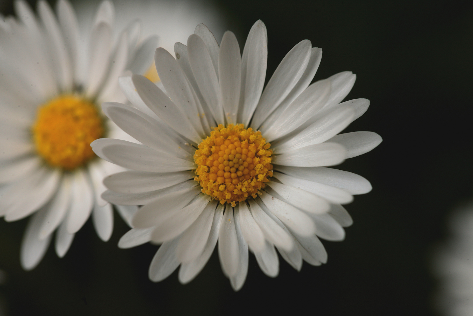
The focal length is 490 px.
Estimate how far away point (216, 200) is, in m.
0.04
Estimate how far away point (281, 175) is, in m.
0.04
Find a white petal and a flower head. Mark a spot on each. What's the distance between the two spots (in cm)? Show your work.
White petal: pixel (253, 71), depth ~ 4.1 cm
Flower head: pixel (235, 156), depth ~ 4.2 cm
Offset across the image ~ 0.7 cm
Depth offset = 4.2 - 4.1 = 0.1 cm
Distance = sqrt(offset across the image**2 + depth offset**2) = sqrt(0.7**2 + 0.1**2) = 0.7 cm
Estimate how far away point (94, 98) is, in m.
0.05
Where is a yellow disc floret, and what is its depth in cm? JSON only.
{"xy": [232, 164], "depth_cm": 4.2}
